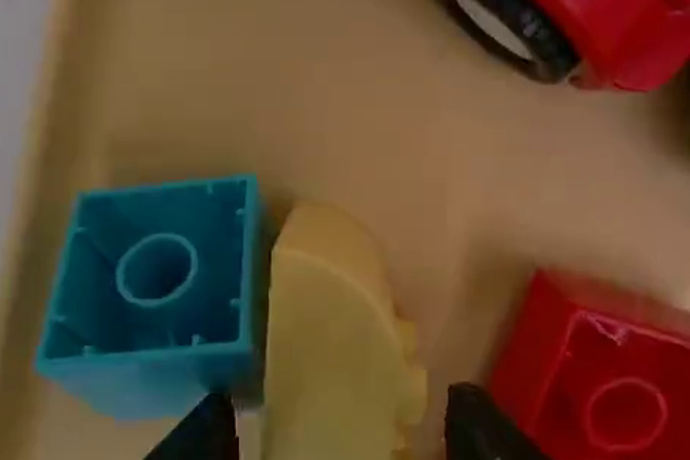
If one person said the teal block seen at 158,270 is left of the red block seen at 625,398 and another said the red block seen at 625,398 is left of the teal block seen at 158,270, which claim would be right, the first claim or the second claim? The first claim
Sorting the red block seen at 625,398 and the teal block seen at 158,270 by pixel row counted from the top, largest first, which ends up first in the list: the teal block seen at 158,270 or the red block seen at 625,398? The red block
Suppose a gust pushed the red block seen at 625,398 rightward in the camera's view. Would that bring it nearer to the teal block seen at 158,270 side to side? No
